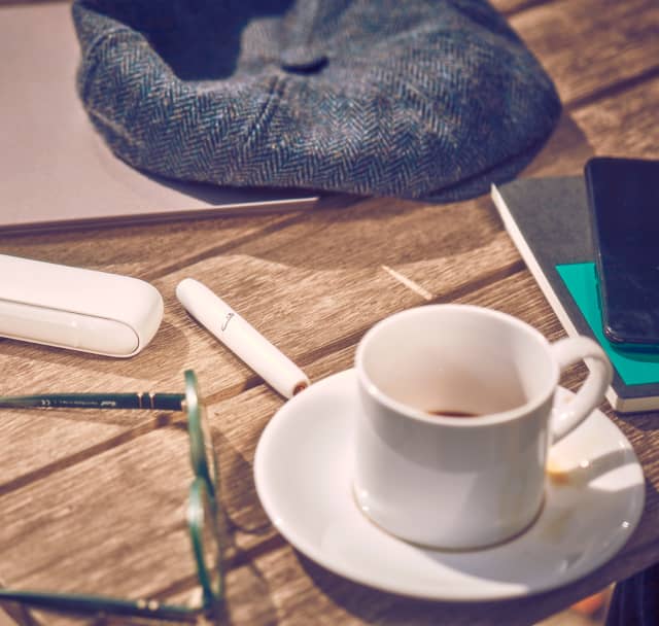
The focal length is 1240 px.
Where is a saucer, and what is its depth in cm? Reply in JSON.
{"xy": [430, 574], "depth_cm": 46.3}
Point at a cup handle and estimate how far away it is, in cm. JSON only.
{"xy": [588, 387], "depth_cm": 48.2}
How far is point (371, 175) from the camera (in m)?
0.671
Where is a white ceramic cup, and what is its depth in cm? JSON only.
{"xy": [462, 451], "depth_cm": 44.6}
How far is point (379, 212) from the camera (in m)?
0.692
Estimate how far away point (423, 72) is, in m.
0.699
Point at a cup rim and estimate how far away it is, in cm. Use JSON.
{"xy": [447, 419], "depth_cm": 44.1}
